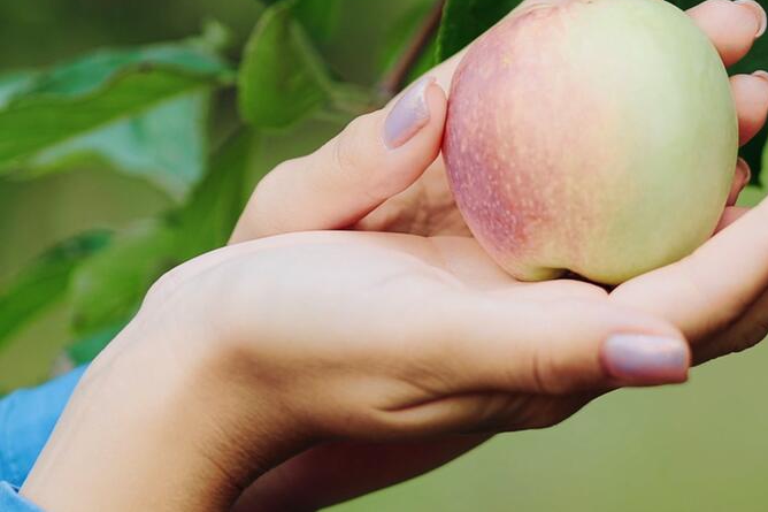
Prompt: Can you see whether pixel (x=434, y=352) or pixel (x=517, y=219) is farther from the camera?
Response: pixel (x=517, y=219)

Prompt: The apple at (x=592, y=138) — depth (centimeters)? Just the number.
Response: 43.9

Prompt: Camera distance of pixel (x=635, y=93) (centimeters)? Just the number.
Response: 44.3

Prompt: is the camera less than 20 cm away from pixel (x=360, y=320)
True or false?
Response: False.

